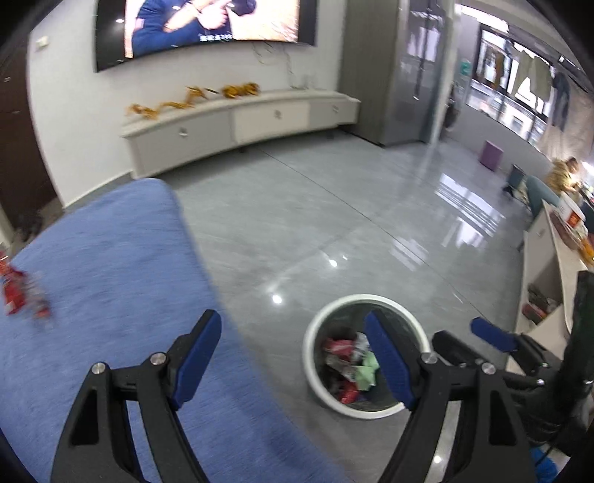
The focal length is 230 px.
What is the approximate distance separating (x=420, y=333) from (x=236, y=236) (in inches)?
29.94

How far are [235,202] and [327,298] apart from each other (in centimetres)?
64.9

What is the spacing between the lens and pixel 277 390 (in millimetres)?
535

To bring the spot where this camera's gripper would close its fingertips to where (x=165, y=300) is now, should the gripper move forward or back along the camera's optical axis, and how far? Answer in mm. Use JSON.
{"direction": "forward", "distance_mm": 58}

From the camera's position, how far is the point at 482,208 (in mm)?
1321

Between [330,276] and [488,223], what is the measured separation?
1.35 metres

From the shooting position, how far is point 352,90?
1.66 meters

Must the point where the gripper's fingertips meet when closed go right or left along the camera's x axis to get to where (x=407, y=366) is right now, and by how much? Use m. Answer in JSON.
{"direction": "right", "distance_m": 0.042}

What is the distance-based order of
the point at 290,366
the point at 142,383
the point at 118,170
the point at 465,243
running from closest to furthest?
the point at 142,383, the point at 290,366, the point at 465,243, the point at 118,170

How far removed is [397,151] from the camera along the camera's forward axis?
5.965 feet

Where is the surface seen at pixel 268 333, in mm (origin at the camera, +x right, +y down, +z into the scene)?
(-74, 249, 653)

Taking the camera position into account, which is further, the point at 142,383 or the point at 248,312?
the point at 248,312

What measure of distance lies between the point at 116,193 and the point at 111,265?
0.18 metres

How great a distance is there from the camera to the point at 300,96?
4.379 feet

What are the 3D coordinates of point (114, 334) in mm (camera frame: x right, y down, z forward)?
(-171, 80, 157)

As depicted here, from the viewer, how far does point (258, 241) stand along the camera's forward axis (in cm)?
90.9

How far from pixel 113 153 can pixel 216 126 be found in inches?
27.60

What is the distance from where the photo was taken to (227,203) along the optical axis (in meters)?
1.07

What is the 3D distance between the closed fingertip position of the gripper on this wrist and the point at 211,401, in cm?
9.9

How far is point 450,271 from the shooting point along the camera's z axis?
2.827 ft

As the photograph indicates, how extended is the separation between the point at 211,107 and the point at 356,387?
55.58 inches

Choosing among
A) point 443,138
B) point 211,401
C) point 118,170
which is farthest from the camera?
point 443,138

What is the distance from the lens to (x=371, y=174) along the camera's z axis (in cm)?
140.1

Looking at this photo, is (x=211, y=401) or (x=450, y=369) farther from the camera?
(x=211, y=401)

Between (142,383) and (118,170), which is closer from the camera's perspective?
(142,383)

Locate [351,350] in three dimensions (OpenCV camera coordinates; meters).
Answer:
(0.141, 0.244, 0.507)

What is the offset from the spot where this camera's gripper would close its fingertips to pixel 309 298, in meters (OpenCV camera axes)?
(0.052, 0.125, 0.619)
